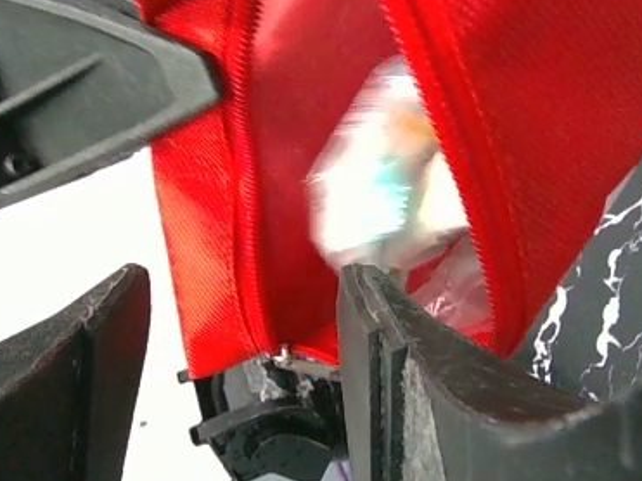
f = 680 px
(1) Which is at less depth: the spot at pixel 269,173 or the spot at pixel 80,443?
A. the spot at pixel 80,443
B. the spot at pixel 269,173
Solution: A.
(2) Determine whether the spot at pixel 277,154 is located at a distance greater than 40 cm from the camera.
A. Yes
B. No
Solution: B.
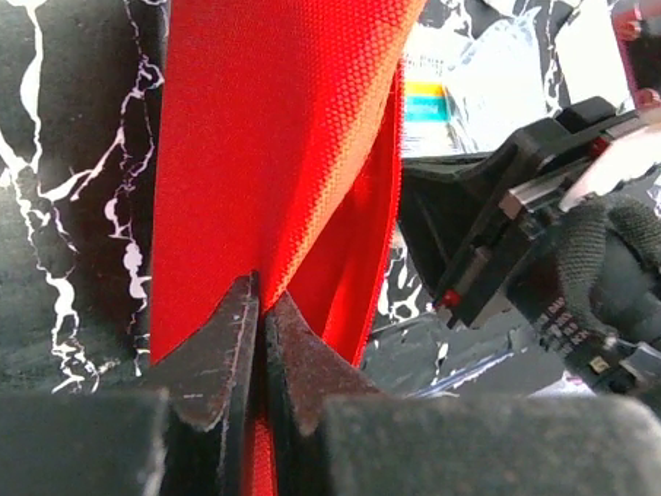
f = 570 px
(3) Which is at less depth: the spot at pixel 213,267 or the spot at pixel 105,180?
A. the spot at pixel 213,267
B. the spot at pixel 105,180
Solution: A.
(4) Determine whether the spot at pixel 531,148 is located at a distance greater than 45 cm from the camera.
A. No
B. Yes
Solution: A.
